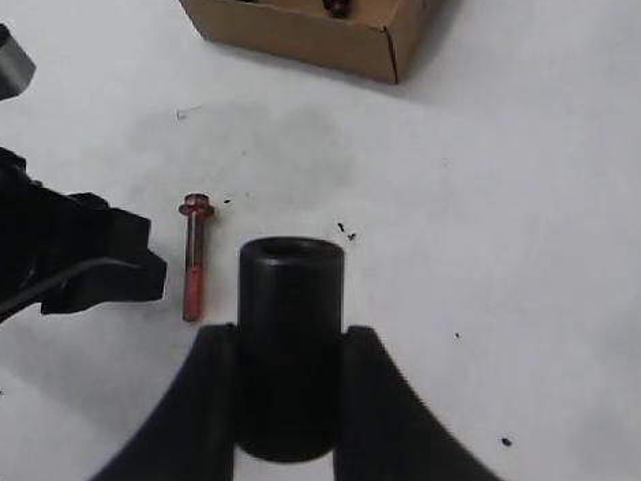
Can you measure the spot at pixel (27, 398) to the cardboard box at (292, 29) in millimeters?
266
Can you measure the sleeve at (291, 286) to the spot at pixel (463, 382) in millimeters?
254
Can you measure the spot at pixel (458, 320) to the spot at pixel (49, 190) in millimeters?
208
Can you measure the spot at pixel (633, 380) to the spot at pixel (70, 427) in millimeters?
287
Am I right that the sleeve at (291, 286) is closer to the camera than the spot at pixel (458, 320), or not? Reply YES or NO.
YES
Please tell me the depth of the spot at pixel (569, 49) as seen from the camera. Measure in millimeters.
394
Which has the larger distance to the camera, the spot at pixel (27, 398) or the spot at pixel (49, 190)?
spot at pixel (27, 398)
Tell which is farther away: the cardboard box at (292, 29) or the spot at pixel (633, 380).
cardboard box at (292, 29)
